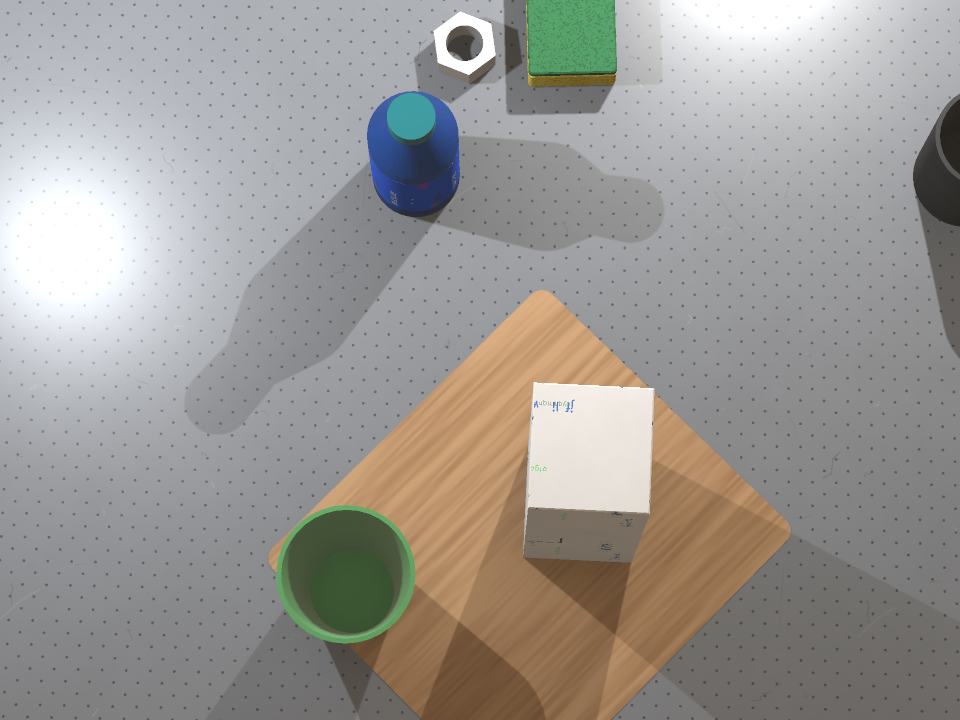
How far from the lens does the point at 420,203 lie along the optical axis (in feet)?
5.981

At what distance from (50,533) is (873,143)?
59.8 centimetres

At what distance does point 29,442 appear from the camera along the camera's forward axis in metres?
1.826

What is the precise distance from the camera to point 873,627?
1.801 m

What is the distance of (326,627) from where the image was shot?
1778mm

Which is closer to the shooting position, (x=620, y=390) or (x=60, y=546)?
(x=620, y=390)

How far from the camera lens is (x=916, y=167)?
1.848 meters

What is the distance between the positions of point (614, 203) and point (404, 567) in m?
0.293

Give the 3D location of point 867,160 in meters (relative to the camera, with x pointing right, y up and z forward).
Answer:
(0.257, 0.132, 1.864)

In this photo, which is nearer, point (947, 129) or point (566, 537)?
point (566, 537)

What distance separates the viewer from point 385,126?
1751 mm

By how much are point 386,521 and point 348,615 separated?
0.102 meters

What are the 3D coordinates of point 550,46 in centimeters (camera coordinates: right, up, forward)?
(4.6, 20.6, 185.0)

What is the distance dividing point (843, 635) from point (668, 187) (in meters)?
0.316

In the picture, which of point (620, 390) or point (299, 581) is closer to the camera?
point (620, 390)

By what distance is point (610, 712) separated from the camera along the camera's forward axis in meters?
1.789

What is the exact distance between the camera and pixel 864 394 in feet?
6.010

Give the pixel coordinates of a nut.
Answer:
[459,29]

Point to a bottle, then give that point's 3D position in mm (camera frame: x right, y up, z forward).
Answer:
[414,153], at (-41, 129, 1749)
